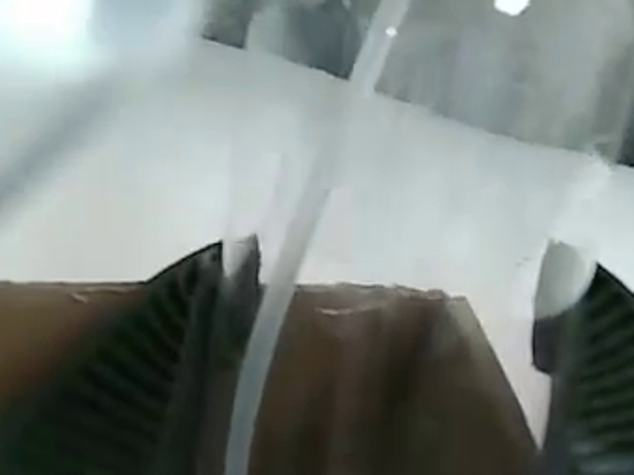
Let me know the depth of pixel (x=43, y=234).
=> 22.7 centimetres
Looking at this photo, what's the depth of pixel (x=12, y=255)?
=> 21.9 centimetres
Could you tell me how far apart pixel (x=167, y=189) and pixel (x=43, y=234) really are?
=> 4.0 centimetres
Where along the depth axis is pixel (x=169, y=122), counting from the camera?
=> 28.0 centimetres
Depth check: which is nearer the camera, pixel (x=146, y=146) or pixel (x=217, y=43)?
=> Pixel (x=146, y=146)
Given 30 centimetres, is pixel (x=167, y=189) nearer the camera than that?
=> Yep
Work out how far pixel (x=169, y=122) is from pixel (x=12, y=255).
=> 8.0 centimetres
